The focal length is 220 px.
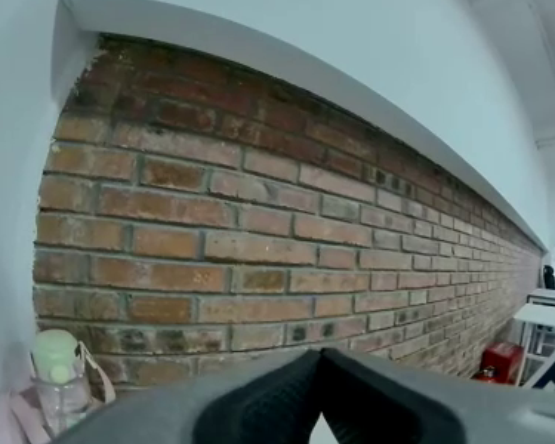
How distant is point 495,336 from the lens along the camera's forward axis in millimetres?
1007

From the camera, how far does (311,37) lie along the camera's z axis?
33.4 cm

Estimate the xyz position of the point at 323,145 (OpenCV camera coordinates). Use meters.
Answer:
(0.103, -0.182, 0.509)

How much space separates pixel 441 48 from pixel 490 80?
0.66 meters

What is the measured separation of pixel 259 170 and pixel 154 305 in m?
0.31

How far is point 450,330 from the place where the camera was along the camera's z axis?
71.0cm

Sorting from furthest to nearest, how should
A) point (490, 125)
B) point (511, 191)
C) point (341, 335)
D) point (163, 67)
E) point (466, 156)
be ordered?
point (511, 191) > point (490, 125) > point (466, 156) > point (341, 335) > point (163, 67)

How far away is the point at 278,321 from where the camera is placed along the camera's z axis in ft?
1.43

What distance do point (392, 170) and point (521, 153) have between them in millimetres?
1501

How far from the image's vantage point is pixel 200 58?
0.41m

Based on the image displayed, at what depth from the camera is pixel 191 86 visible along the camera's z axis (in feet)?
1.32

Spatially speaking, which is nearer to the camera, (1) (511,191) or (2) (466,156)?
(2) (466,156)

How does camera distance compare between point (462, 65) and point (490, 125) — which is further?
point (490, 125)

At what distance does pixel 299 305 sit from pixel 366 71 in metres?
0.50

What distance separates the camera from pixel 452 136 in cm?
50.8

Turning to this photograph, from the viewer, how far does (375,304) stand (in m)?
0.54

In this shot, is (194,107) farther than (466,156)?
No

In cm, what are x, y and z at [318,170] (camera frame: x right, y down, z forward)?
(9.2, -11.8, 50.0)

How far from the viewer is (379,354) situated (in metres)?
0.54

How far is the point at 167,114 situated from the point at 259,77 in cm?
20.8

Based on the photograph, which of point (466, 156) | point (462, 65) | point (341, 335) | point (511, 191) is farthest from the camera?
point (511, 191)

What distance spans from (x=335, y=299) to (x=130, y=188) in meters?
0.47

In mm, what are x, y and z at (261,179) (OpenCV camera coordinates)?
(-33, -84, 447)
